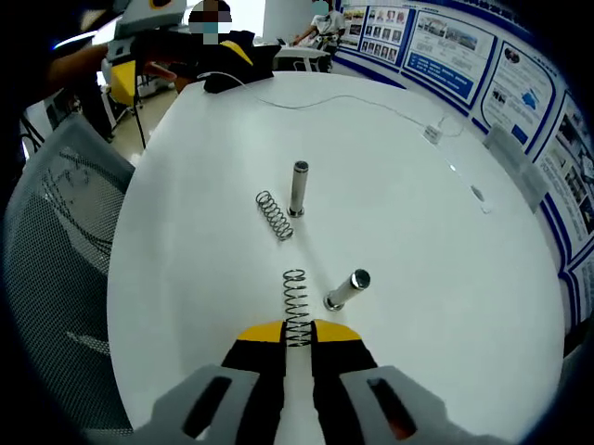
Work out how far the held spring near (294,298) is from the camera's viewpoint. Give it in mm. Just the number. 147
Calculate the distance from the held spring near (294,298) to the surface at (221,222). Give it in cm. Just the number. 10.0
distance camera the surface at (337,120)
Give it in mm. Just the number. 324
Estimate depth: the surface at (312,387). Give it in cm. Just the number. 10.9
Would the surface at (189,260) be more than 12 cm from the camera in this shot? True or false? True
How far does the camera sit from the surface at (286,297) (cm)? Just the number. 14.7
